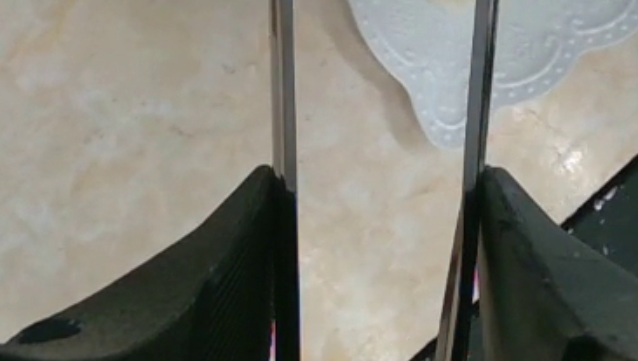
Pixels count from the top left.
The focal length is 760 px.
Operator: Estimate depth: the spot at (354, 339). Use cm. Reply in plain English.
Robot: The spot at (354, 339) has a depth from the camera of 40.4 cm.
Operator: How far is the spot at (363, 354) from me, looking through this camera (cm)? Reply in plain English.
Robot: The camera sees the spot at (363, 354) at a depth of 40.5 cm.
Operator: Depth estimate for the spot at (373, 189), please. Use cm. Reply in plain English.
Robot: From the lens, the spot at (373, 189) is about 39.4 cm away.
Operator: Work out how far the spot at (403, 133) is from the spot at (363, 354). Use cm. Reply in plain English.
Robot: The straight-line distance between the spot at (403, 133) and the spot at (363, 354) is 11.7 cm.
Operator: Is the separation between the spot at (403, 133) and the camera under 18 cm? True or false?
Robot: False.
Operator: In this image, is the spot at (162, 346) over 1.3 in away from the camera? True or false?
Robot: True.
